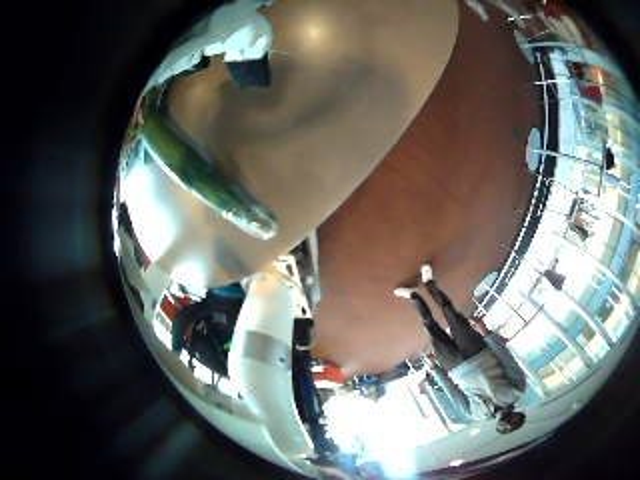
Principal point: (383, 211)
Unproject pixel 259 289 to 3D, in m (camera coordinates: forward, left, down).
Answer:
(0.187, 0.212, 0.131)

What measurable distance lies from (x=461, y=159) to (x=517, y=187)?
1.162 metres

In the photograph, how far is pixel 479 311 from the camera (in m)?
2.513

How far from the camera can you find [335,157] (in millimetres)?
127

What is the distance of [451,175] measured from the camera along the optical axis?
110.6 centimetres

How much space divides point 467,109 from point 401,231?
3.633 ft

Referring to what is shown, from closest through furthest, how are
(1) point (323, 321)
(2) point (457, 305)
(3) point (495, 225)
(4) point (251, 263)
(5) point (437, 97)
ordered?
(4) point (251, 263), (5) point (437, 97), (1) point (323, 321), (3) point (495, 225), (2) point (457, 305)

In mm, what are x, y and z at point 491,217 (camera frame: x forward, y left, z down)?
(1494, -1223, 63)

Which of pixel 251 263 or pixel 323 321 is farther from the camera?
pixel 323 321

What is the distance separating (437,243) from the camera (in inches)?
52.89

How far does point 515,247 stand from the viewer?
1.993 meters

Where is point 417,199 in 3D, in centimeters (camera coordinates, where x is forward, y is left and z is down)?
(109.4, -24.2, -9.2)

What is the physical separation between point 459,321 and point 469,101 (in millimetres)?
1690

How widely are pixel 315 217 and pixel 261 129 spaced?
98mm

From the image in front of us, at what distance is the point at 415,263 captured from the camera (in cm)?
135.4

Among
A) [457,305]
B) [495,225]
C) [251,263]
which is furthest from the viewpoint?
[457,305]

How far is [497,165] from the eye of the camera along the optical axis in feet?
4.064

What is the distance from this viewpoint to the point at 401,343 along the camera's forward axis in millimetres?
2112

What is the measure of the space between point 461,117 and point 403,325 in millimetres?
2521

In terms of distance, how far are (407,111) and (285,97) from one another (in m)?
0.113

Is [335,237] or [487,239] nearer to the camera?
[335,237]

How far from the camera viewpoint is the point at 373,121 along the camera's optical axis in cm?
12.4

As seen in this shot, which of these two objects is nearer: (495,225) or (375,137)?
(375,137)
